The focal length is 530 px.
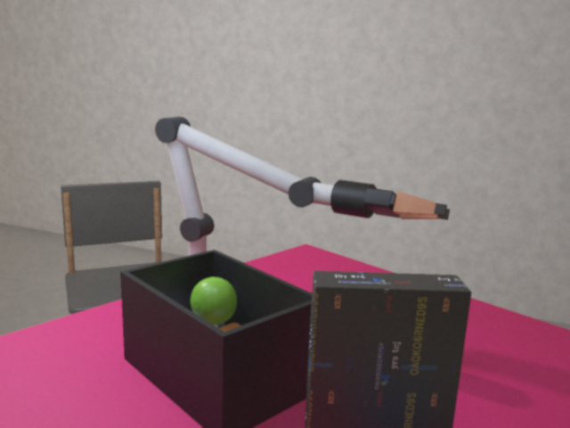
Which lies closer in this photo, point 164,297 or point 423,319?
point 423,319

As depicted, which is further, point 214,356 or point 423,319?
point 214,356

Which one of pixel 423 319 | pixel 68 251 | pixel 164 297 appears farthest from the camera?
pixel 68 251

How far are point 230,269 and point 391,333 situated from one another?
429mm

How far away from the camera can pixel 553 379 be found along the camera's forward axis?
0.954m

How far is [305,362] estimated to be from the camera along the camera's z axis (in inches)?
33.31

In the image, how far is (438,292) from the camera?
2.092ft

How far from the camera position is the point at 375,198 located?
98.6 cm

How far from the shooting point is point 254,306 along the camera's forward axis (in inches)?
38.12

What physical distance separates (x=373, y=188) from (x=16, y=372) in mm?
711

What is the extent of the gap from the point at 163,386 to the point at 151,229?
64.48 inches

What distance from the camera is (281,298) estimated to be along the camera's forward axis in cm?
90.7

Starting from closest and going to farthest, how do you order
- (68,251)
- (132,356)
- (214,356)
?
1. (214,356)
2. (132,356)
3. (68,251)

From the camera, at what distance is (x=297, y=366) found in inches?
32.80

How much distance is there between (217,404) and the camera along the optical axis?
0.747m

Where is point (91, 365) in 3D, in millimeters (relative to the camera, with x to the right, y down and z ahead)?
(-345, 269, 941)

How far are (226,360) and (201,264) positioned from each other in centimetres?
33.0

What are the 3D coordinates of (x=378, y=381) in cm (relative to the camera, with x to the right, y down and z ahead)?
(11.8, 21.1, 66.8)

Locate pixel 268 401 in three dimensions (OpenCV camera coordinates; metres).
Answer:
(-0.025, 0.285, 0.804)

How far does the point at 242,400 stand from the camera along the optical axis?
76.4cm

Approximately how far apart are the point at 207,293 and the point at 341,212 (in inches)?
12.31

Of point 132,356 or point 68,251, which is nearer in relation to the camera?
point 132,356

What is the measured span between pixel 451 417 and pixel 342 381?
0.503 feet
